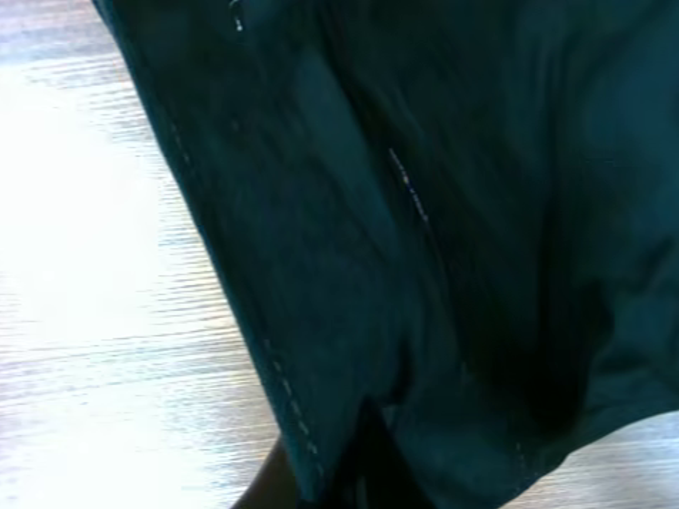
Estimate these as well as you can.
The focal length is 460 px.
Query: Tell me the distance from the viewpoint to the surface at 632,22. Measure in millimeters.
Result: about 233 mm
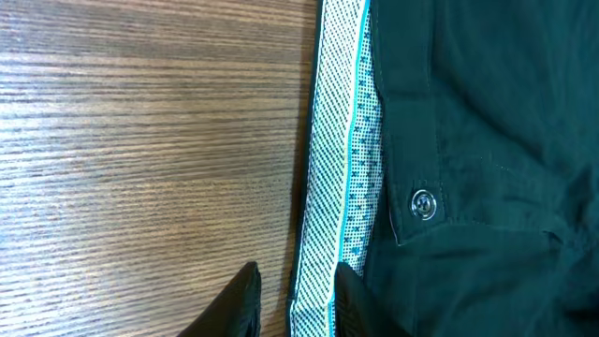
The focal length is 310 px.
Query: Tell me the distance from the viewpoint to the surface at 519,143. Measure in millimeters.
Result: about 177 mm
